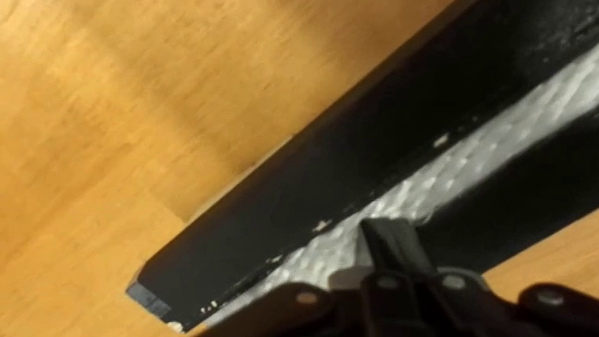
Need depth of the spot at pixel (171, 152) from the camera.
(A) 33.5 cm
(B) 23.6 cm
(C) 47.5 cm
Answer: B
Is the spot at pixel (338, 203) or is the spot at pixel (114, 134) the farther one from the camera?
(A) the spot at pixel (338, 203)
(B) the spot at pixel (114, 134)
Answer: B
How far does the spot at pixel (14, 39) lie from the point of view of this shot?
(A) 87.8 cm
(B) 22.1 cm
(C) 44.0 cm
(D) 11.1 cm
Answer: B
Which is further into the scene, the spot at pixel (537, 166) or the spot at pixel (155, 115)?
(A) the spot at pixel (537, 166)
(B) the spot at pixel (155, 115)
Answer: B
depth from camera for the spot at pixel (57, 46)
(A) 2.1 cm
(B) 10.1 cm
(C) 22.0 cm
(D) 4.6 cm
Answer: C
